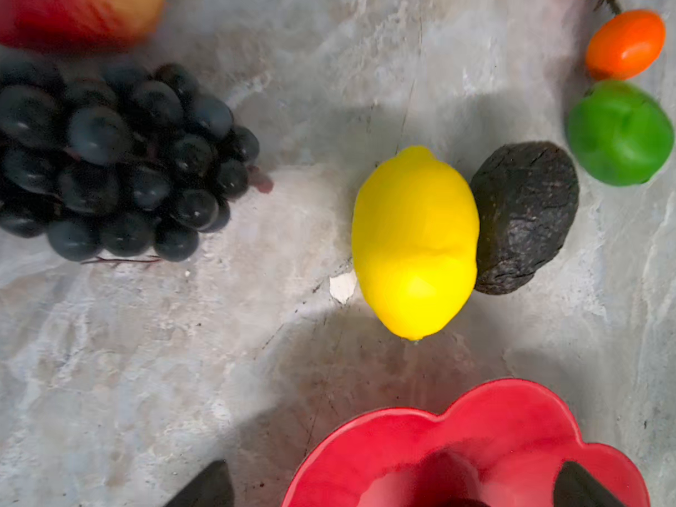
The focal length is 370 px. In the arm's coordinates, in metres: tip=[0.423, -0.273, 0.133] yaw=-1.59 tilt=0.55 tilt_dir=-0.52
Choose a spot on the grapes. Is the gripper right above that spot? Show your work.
Grapes: pixel (69, 157)
Going straight down, the gripper lands at: (327, 363)
Error right in the picture ≈ -0.099 m
Error up in the picture ≈ 0.087 m
Picture right, in the arm's axes = (cos(yaw), sin(yaw)) = (cos(-1.59), sin(-1.59)) = (-0.019, -1.000)
Picture up, in the arm's axes = (-sin(yaw), cos(yaw)) = (1.000, -0.019)
Move = error right × picture right + error up × picture up = -0.099 × (-0.019, -1.000) + 0.087 × (1.000, -0.019) = (0.089, 0.097) m
Goal = tip + move = (0.423, -0.273) + (0.089, 0.097) = (0.512, -0.176) m
Length of the move = √(0.089² + 0.097²) = 0.132 m
Lined up (within 0.02 m)? 0.132 ≥ 0.02, so no
